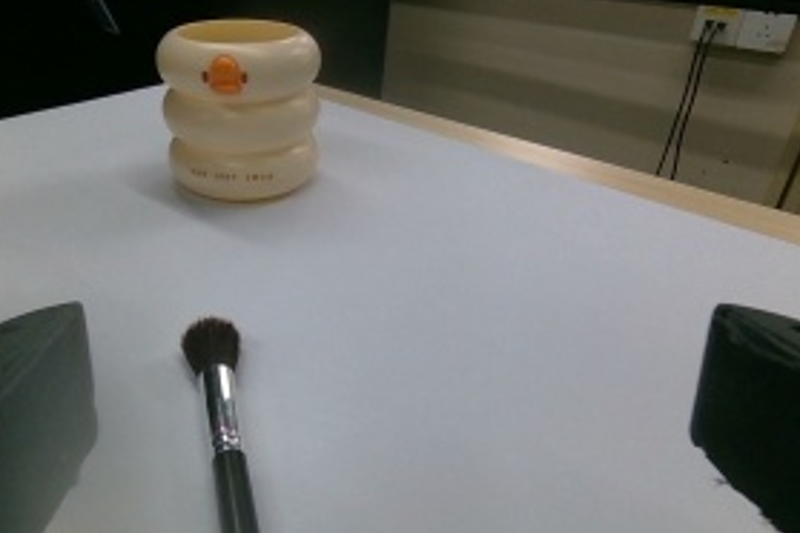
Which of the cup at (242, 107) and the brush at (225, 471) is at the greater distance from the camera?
the cup
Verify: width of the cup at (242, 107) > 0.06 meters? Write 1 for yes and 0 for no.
1
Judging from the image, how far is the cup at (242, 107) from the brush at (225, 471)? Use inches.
9.2 inches
